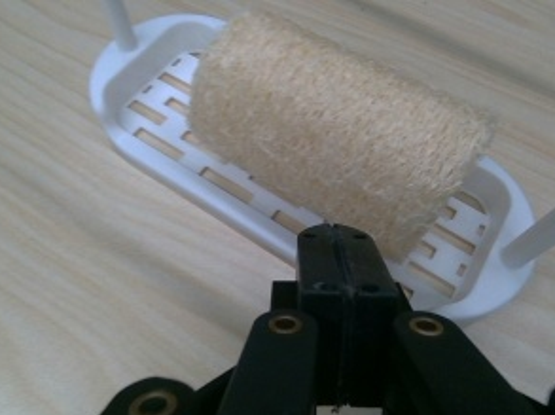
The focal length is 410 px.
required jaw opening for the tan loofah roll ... 44mm
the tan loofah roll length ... 77mm
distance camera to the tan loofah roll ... 106mm
